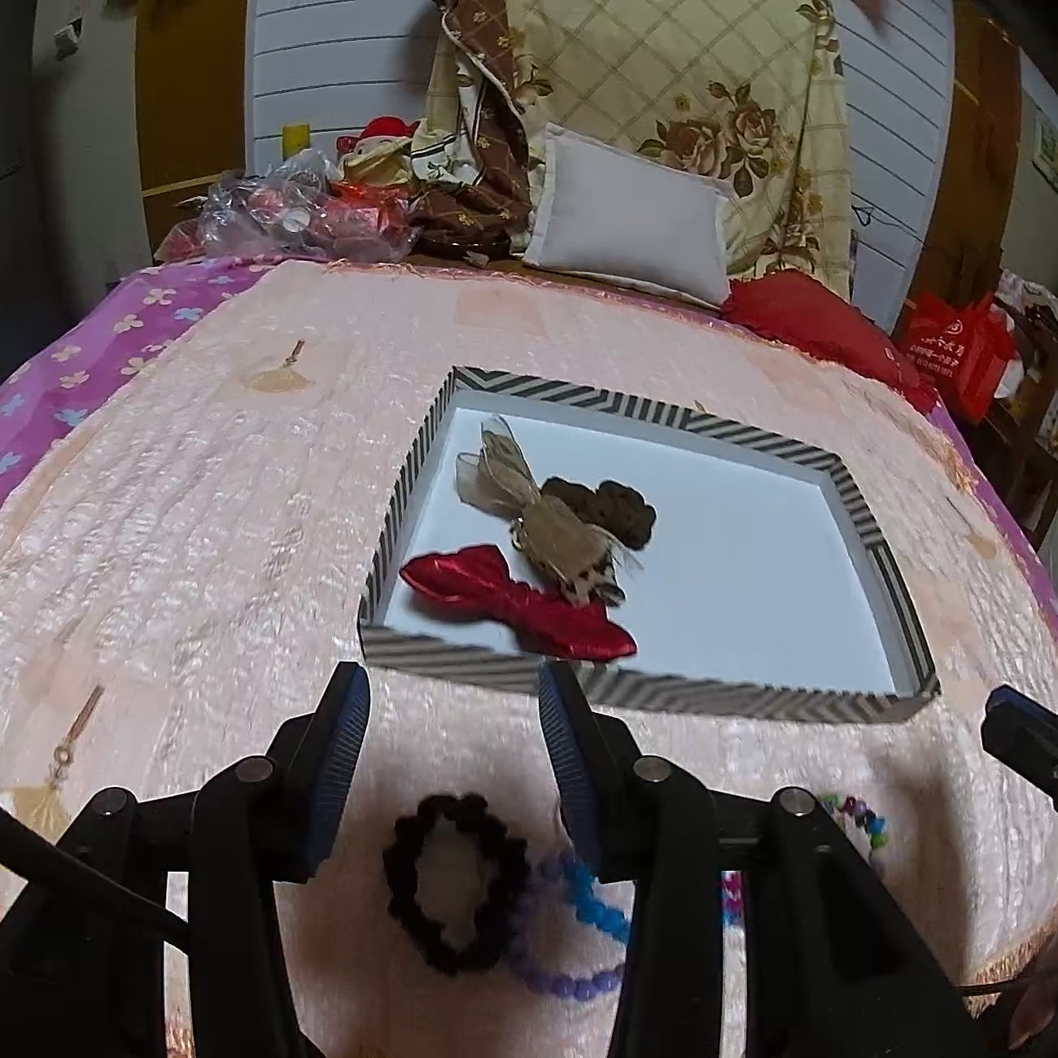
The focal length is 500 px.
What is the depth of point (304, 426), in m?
0.351
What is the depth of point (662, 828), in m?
0.062
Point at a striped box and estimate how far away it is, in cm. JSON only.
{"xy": [426, 655], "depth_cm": 20.7}
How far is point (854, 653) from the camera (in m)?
0.237
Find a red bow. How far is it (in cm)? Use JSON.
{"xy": [466, 582], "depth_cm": 22.9}
